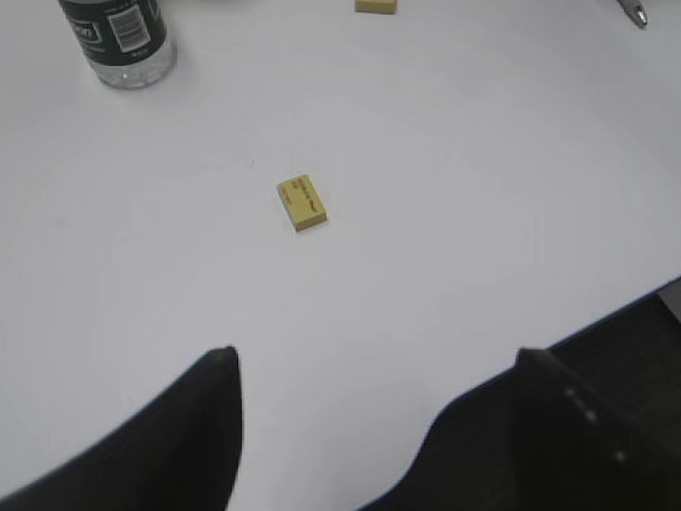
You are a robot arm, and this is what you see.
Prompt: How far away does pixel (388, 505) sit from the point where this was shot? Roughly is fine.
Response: Looks like 35 cm.

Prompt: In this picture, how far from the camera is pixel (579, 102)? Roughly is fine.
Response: It's about 43 cm away.

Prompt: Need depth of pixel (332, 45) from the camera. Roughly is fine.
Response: Around 46 cm.

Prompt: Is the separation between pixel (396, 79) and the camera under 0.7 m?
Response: yes

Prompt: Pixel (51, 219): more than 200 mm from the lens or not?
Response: yes

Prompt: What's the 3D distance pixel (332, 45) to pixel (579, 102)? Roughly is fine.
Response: Around 19 cm.

